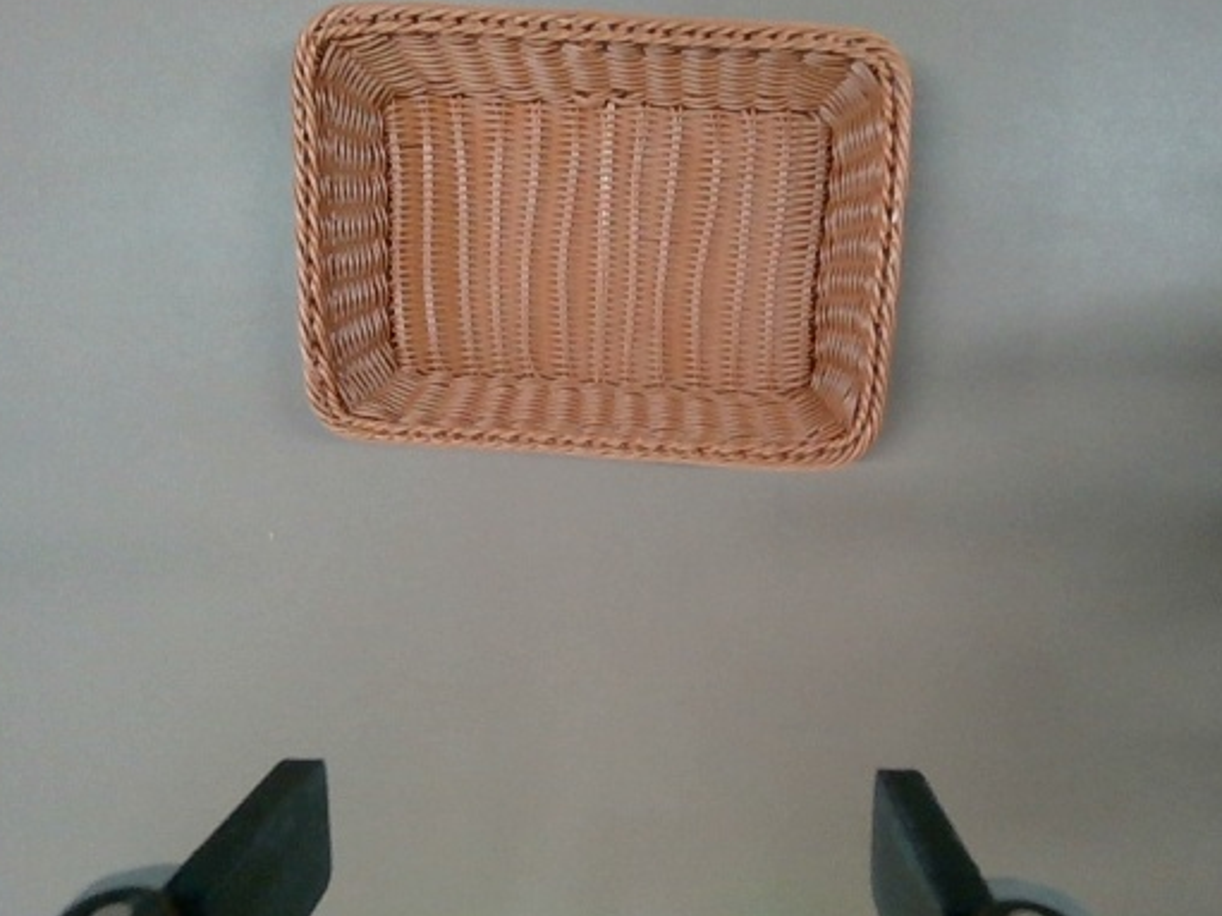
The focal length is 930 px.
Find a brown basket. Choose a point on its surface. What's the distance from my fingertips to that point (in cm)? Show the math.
Where the fingertips would meet: pixel (602, 819), depth ≈ 16.4 cm
Brown basket: pixel (601, 34), depth ≈ 50.5 cm
Ahead = object depth - fingertip depth = 50.5 - 16.4 = 34.1 cm
Right of the fingertips ≈ -2.2 cm
Down from the fingertips ≈ -30.0 cm
Distance = sqrt(ahead^2 + right^2 + down^2) = sqrt(34.1^2 + (-2.2)^2 + (-30.0)^2) = 45.5 cm
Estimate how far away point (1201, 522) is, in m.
0.618
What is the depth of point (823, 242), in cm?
57.9
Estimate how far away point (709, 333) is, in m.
0.599
